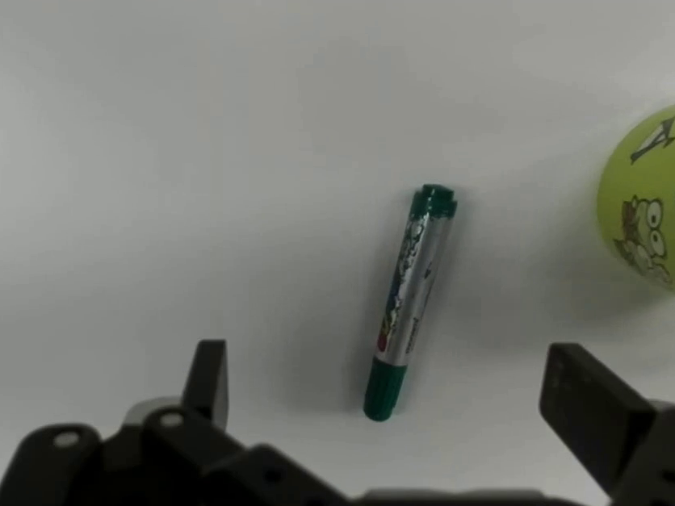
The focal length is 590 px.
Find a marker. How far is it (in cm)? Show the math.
Position in the image: (414, 283)
Opposite edges: (376, 420), (439, 185)
Apparent size = sqrt((439 - 376)^2 + (420 - 185)^2) = 243 px
True size ≈ 12.0 cm
Distance from the camera = focal length * true size / apparent size = 590 * 12.0 / 243 = 29.1 cm
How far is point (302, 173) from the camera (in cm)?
28.0
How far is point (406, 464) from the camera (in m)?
0.323
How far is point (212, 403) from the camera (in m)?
0.127
